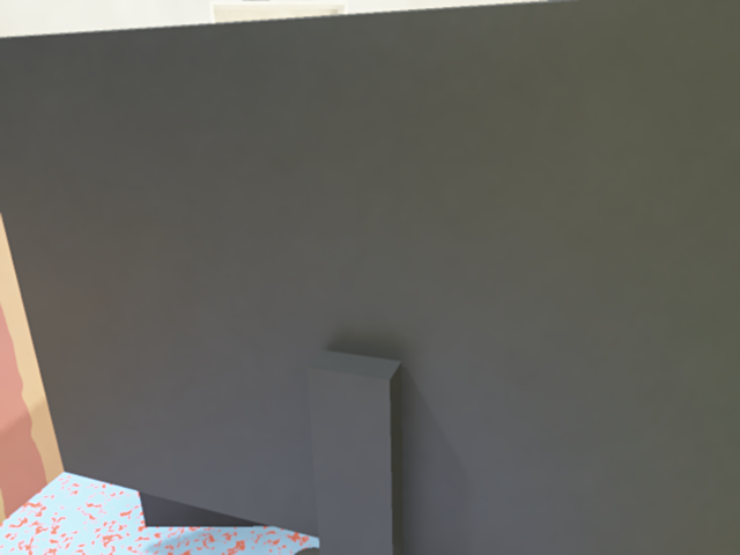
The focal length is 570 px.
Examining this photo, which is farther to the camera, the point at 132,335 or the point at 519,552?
the point at 132,335

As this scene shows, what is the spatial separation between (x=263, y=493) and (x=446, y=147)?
303 mm

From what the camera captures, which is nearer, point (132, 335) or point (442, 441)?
point (442, 441)

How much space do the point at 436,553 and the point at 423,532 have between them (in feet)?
0.061

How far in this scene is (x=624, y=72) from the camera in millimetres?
272

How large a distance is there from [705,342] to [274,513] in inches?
13.03

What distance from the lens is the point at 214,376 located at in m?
0.424

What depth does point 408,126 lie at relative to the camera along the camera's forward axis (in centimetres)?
31.5

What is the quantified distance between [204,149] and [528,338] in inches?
9.17

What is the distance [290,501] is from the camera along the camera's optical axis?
440 millimetres

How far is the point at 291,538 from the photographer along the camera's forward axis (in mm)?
594

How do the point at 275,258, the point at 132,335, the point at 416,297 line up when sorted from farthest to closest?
the point at 132,335 > the point at 275,258 > the point at 416,297

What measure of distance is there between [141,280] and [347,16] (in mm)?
238

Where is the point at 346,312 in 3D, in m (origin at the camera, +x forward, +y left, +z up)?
(0.368, 0.015, -0.023)

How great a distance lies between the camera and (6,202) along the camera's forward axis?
0.439 meters

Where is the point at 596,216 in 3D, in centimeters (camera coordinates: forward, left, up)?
(29.8, -11.8, 3.2)

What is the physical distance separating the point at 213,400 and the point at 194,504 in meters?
0.111

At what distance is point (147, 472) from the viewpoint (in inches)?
19.14

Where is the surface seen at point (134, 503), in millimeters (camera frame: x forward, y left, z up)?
(650, 268, -258)

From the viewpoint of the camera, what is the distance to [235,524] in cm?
61.0

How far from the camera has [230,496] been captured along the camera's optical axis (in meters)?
0.461

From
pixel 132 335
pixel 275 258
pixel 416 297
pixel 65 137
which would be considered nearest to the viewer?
pixel 416 297
